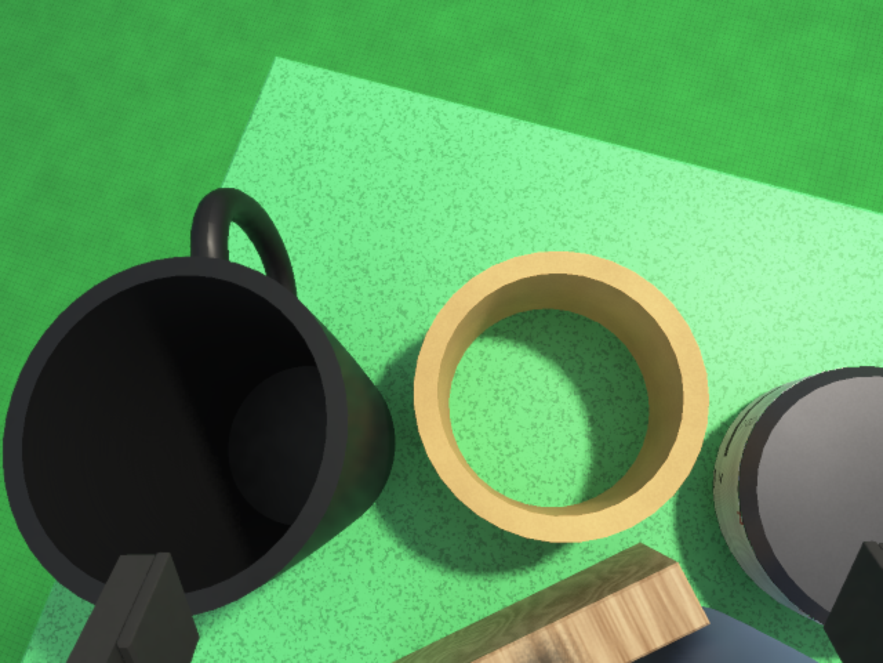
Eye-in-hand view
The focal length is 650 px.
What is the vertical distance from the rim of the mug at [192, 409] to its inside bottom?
4 inches
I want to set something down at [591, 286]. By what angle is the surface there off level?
90°
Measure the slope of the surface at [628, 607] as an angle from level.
0°
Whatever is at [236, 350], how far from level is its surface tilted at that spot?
86°
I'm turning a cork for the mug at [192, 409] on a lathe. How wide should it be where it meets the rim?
3 inches
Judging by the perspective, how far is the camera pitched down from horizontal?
77°
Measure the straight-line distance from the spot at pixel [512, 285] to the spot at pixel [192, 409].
5 inches
